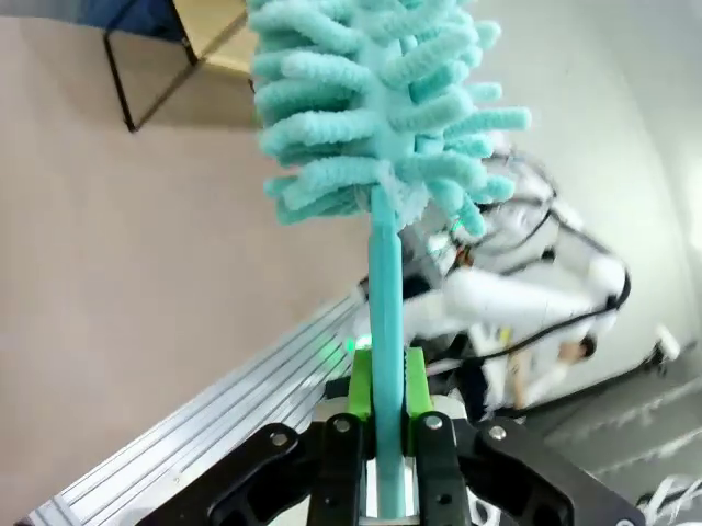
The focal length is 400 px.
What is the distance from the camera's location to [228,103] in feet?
2.403

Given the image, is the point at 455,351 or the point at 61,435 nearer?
the point at 61,435

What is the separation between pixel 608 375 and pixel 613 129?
93.55 inches

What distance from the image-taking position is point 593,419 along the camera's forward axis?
2.944 meters

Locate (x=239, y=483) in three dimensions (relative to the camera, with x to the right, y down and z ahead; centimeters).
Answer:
(-2.7, 5.1, 8.2)

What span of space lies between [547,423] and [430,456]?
395.4 centimetres

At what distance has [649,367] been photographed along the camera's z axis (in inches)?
19.03

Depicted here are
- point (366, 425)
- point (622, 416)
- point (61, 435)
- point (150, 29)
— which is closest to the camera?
point (366, 425)

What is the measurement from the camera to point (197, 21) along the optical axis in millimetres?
442

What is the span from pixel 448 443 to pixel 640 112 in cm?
368.3

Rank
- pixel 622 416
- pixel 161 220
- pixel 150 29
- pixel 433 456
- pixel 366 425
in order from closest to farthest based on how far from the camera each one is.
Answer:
pixel 433 456 < pixel 366 425 < pixel 161 220 < pixel 150 29 < pixel 622 416

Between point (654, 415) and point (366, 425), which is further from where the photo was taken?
point (654, 415)

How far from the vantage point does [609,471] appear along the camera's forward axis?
7.589 feet

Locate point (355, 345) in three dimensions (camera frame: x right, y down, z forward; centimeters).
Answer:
(0.9, 20.6, 106.1)

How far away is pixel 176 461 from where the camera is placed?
50.8 cm

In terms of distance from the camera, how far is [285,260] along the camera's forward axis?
28.25 inches

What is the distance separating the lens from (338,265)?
87.7 centimetres

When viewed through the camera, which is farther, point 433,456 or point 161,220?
point 161,220

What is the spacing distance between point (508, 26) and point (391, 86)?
3.751 meters

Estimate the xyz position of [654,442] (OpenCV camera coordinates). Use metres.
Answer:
(2.346, 1.344, 2.244)

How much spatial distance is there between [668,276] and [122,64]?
408.2cm

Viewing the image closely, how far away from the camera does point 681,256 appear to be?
2762 millimetres

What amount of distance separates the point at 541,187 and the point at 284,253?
2.585 feet
